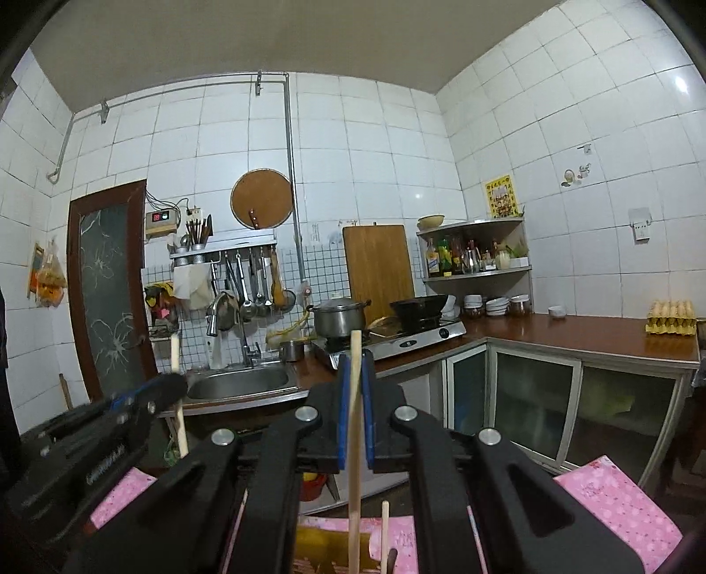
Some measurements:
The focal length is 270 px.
Input: Estimate the extra distance from the camera to the point at <485, 202> compared with the point at <235, 179>. Give it in m. Leave out the unit.
Output: 0.40
Input: I want to know how far the point at <354, 207> is from the camera. Give it in m. Leave out the unit.
Output: 1.64
Input: Who's farther from the camera here, the point at <165, 396> or the point at <587, 299>?
Output: point at <587, 299>
